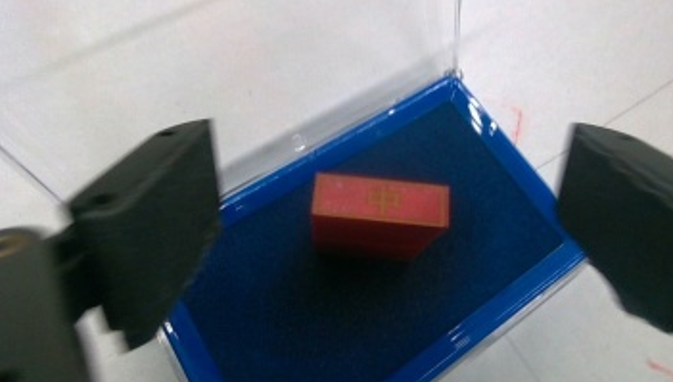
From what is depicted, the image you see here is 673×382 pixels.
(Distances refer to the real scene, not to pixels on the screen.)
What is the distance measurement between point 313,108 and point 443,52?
0.215 ft

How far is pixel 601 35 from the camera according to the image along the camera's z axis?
19.0 centimetres

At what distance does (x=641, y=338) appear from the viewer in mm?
142

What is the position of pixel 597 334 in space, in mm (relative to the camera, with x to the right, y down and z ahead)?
(92, 51, 142)

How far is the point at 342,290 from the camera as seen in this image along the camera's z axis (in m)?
0.133

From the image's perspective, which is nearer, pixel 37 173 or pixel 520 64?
pixel 37 173

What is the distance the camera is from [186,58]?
0.179 m

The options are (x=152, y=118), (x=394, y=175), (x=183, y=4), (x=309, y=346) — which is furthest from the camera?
(x=183, y=4)

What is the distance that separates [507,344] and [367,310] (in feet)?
0.173

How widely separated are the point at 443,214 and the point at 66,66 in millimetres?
165

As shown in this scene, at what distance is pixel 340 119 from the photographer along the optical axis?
17.0 cm

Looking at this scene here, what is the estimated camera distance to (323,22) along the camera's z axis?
0.188 metres

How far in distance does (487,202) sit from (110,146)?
0.143 metres

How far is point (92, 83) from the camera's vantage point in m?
0.173

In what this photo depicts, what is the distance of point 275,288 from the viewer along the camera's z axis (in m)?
0.133

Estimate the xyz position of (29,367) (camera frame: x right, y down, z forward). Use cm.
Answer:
(-3.4, 2.0, 4.8)

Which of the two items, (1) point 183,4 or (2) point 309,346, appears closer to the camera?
(2) point 309,346

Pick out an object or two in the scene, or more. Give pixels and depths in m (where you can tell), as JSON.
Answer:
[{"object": "clear lid", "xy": [242, 58]}, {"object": "red block", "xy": [382, 214], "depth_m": 0.104}, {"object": "blue case", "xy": [530, 285], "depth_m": 0.134}]
